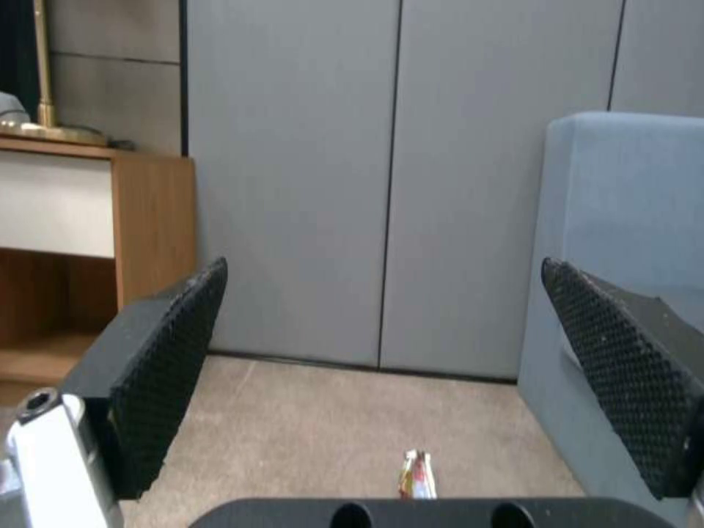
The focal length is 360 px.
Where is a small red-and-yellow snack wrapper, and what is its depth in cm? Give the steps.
Pixel: (416, 474)
Edge pixels: (401, 474), (433, 474)
Span in the image = 433 − 401 = 32 px
Actual span ≈ 5.8 cm
Distance from the camera = focal length × actual span ÷ span in the image = 360 × 5.8 ÷ 32 = 65.2 cm
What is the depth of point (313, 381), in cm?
102.7
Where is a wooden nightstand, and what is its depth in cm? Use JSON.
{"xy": [96, 241], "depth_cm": 72.2}
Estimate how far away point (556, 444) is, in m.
0.81
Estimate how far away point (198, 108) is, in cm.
99.3
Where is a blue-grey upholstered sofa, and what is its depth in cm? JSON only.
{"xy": [617, 213], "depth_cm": 77.4}
